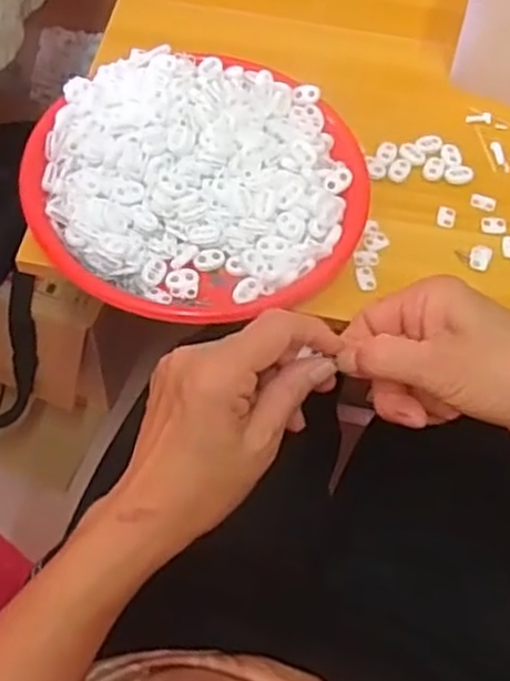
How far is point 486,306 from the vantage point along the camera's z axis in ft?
1.199

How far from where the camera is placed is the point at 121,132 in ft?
1.673

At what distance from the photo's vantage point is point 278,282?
1.632ft

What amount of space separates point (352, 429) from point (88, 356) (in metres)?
0.304

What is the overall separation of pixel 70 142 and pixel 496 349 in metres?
0.321

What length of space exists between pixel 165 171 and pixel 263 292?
0.352 feet

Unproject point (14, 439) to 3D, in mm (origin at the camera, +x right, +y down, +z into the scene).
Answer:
(-302, 121, 941)

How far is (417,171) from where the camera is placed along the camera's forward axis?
57.6 cm

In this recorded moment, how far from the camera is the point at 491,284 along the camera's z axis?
0.536m

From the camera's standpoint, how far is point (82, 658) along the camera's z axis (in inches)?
14.26

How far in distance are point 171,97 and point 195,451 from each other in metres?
0.283

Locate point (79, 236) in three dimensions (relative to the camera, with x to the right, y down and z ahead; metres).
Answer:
(-0.119, -0.071, 0.497)

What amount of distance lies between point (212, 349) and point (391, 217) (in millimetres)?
256

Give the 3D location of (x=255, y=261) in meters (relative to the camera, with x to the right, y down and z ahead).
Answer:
(0.000, -0.055, 0.509)

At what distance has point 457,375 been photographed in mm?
360

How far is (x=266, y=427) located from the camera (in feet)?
1.224

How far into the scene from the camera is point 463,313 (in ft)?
1.213

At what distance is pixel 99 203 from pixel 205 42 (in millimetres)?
237
